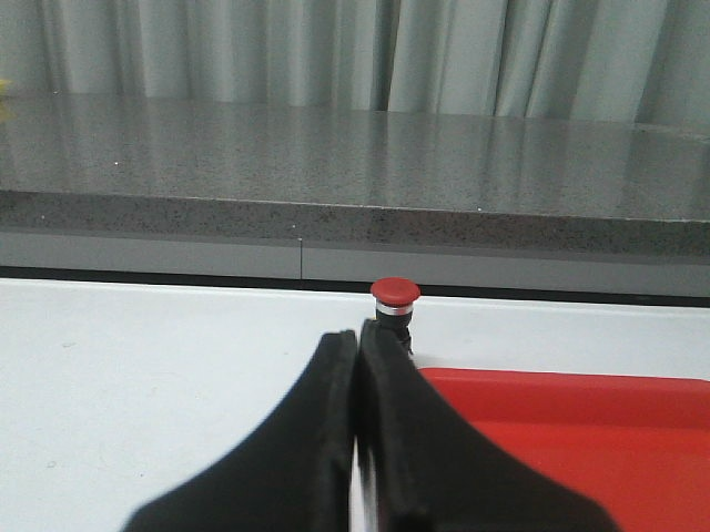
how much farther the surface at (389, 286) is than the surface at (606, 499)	8.9 centimeters
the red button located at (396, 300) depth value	40.5 centimeters
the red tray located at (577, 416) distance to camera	39.2 centimeters
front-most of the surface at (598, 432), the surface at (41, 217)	the surface at (598, 432)
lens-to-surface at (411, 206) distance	54.0 centimeters
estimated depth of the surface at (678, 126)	107.5 centimeters
